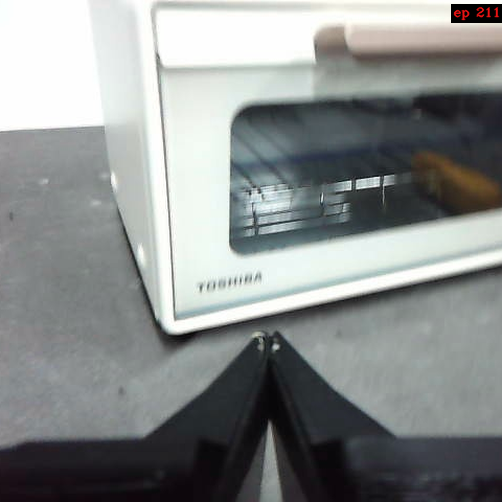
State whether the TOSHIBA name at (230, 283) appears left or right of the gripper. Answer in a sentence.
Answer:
I'd say left.
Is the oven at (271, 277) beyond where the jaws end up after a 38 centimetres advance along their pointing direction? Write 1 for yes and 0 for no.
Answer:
0
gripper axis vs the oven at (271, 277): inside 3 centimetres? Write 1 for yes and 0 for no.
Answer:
0
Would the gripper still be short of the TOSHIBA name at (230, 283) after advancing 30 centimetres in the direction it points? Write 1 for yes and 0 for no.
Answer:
0
